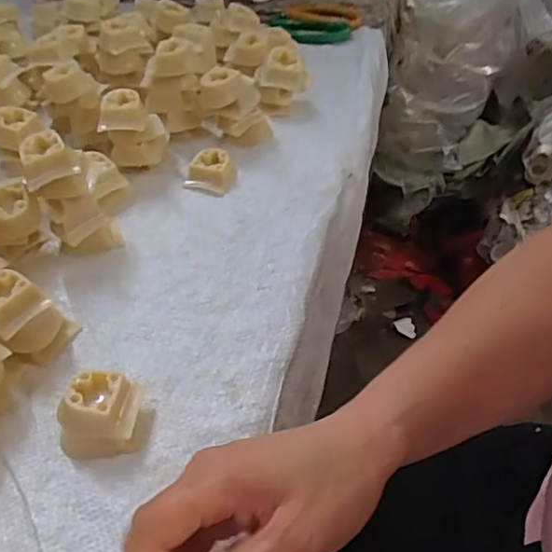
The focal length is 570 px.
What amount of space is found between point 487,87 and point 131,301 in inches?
44.36

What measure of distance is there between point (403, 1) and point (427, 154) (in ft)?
1.287

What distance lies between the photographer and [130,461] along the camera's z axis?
12.04 inches

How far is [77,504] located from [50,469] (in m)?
0.029

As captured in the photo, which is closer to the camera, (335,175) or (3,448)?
(3,448)

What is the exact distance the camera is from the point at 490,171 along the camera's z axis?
1349 millimetres

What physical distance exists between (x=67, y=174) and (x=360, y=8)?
0.534m

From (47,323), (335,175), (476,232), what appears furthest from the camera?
(476,232)

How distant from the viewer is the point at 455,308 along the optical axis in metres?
0.315

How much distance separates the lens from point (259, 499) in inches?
8.16

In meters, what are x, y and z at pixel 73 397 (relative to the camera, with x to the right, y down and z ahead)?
(-0.111, 0.066, 0.299)

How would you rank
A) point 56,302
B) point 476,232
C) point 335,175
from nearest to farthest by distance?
point 56,302 < point 335,175 < point 476,232

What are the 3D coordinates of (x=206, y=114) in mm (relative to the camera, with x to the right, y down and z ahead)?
(-64, -145, 530)

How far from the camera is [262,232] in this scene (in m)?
0.449

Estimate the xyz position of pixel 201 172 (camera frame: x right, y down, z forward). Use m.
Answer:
(-0.064, -0.087, 0.490)

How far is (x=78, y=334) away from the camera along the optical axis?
1.226ft

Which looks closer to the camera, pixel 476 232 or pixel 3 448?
pixel 3 448

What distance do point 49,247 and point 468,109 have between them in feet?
3.533

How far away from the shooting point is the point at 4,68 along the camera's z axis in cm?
49.9

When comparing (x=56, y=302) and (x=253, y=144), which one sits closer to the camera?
(x=56, y=302)

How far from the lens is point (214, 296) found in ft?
1.304

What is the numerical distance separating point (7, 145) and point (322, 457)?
0.371 metres

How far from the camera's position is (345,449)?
0.227 meters
